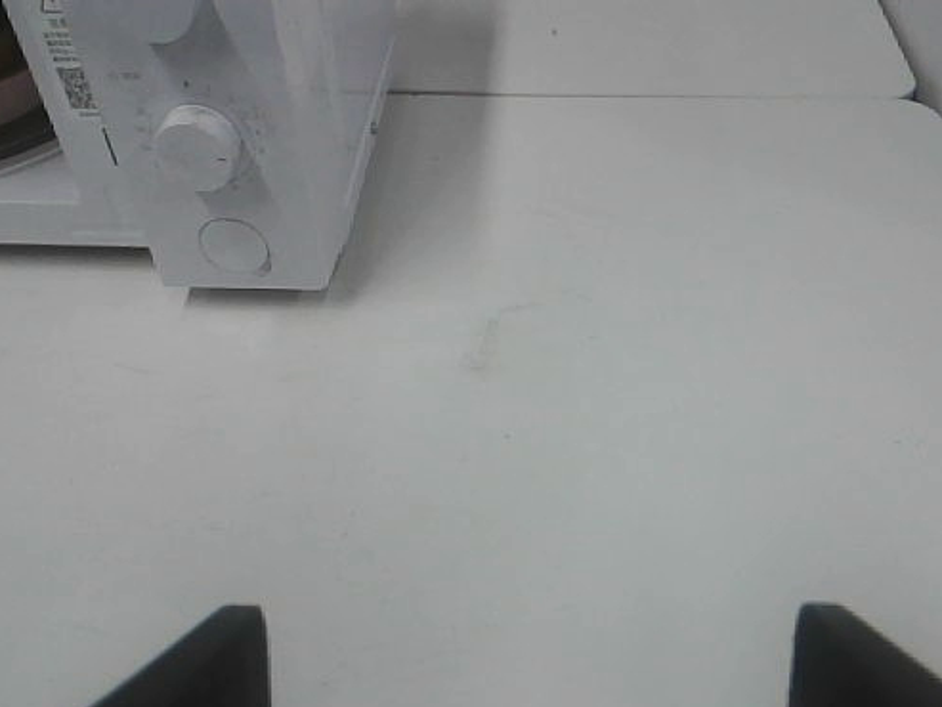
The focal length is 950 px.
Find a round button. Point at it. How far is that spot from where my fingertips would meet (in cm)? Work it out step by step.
Where the fingertips would meet: pixel (533, 669), depth ≈ 12.0 cm
Round button: pixel (197, 144), depth ≈ 44.5 cm
Forward = object depth - fingertip depth = 44.5 - 12.0 = 32.5 cm
Right of the fingertips ≈ -15.5 cm
Down from the fingertips ≈ -16.0 cm
Total distance = sqrt(forward^2 + right^2 + down^2) = sqrt(32.5^2 + (-15.5)^2 + (-16.0)^2) = 39.4 cm
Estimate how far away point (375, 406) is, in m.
0.495
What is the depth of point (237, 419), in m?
0.488
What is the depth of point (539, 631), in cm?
40.5
